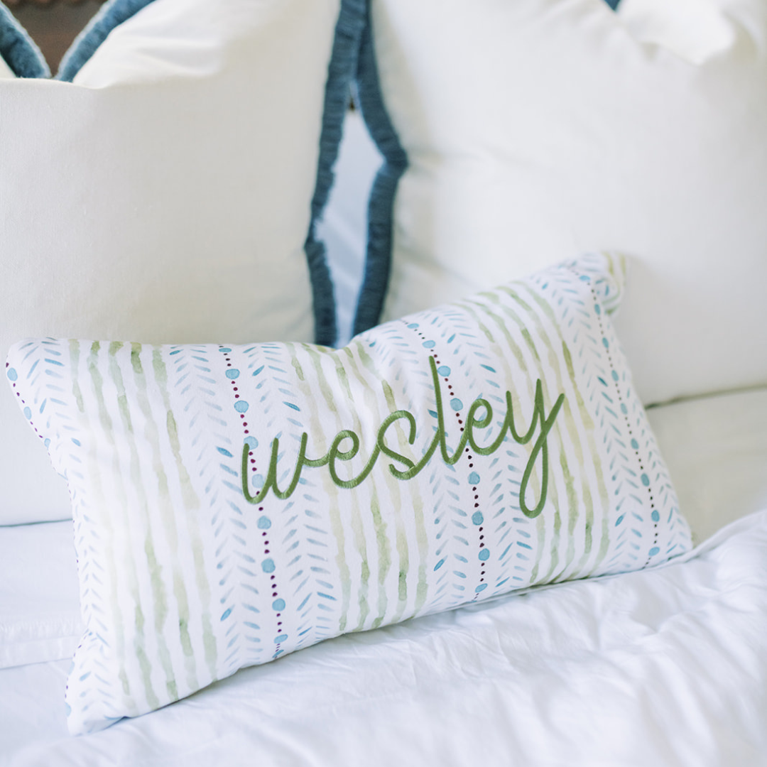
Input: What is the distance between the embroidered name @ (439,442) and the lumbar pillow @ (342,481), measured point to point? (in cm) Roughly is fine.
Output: 9
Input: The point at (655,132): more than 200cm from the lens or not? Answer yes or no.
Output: no
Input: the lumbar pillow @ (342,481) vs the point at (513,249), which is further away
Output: point at (513,249)
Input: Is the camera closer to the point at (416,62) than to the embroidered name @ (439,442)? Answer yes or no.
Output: no
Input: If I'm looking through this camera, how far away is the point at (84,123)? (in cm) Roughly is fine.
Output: 95
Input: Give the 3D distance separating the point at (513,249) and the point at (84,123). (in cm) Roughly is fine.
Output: 45
